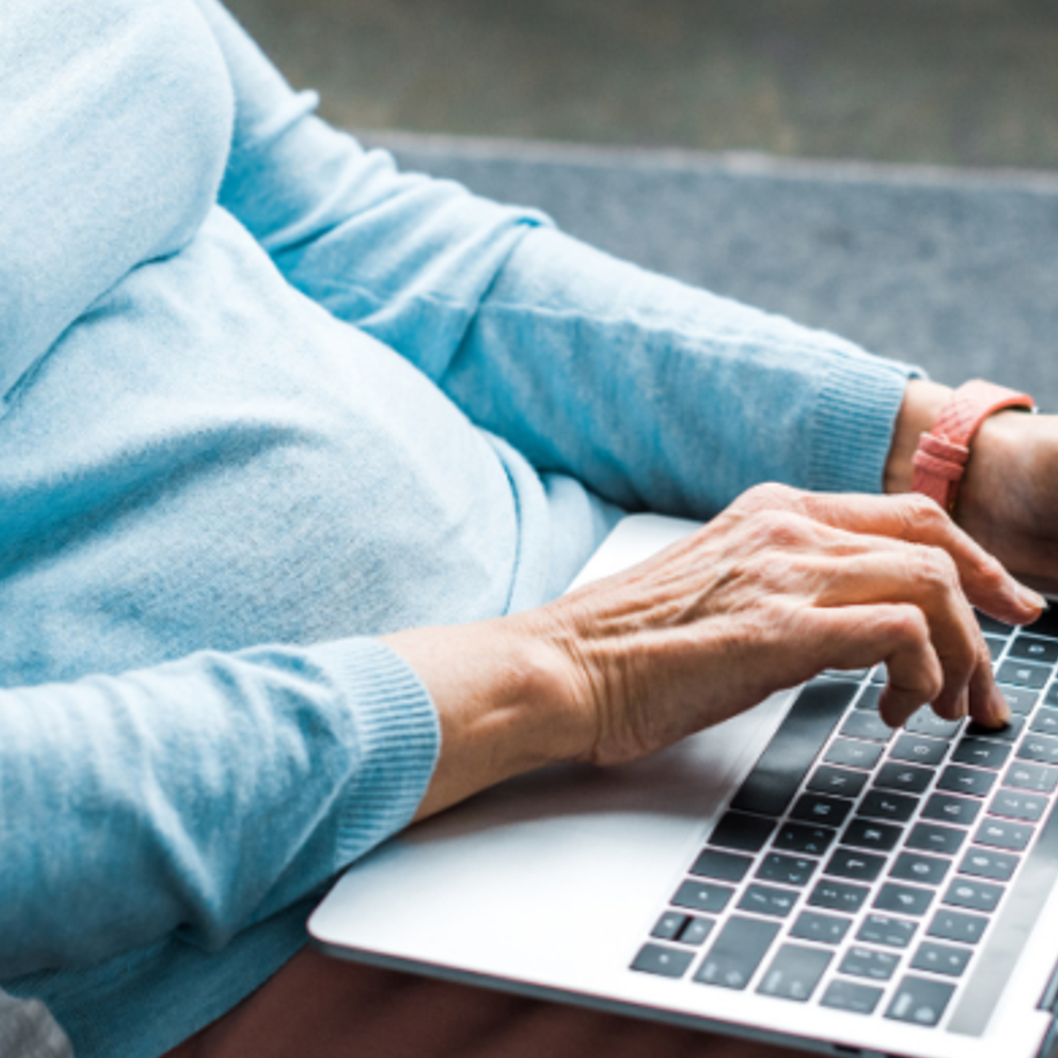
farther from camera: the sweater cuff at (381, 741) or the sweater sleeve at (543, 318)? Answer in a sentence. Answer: I'd go with the sweater sleeve.
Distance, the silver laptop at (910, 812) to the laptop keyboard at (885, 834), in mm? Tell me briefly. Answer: About 14mm.
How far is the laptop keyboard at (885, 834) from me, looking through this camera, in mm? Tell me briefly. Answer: Roughly 981mm from the viewpoint.
